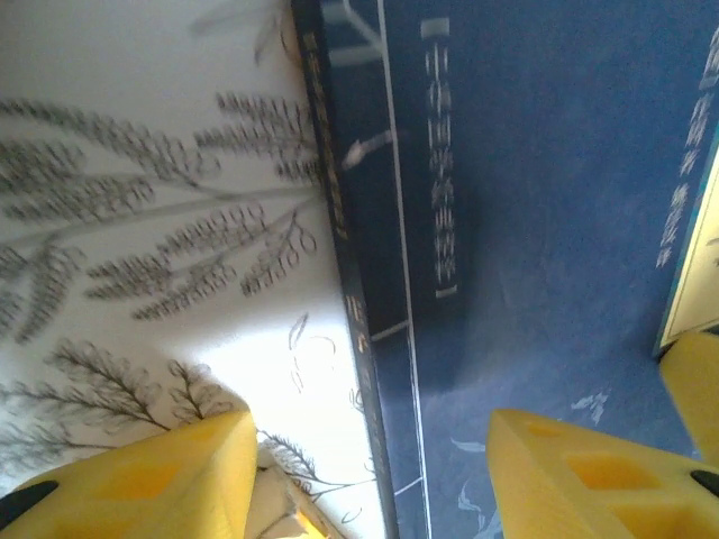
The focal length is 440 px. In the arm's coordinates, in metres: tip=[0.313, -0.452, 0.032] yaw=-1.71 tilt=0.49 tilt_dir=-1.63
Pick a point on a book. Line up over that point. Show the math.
Book: at (522, 148)
Spot straight below the gripper: (358, 412)
Error right in the picture ≈ 0.029 m
Error up in the picture ≈ 0.057 m
Picture right, in the arm's axes = (cos(yaw), sin(yaw)) = (cos(-1.71), sin(-1.71)) = (-0.139, -0.990)
Picture up, in the arm's axes = (-sin(yaw), cos(yaw)) = (0.990, -0.139)
Move = error right × picture right + error up × picture up = 0.029 × (-0.139, -0.990) + 0.057 × (0.990, -0.139) = (0.052, -0.037) m
Goal = tip + move = (0.313, -0.452) + (0.052, -0.037) = (0.365, -0.489) m
Length of the move = √(0.052² + (-0.037)²) = 0.064 m
Lined up to begin with (within 0.02 m)? 0.064 ≥ 0.02, so no
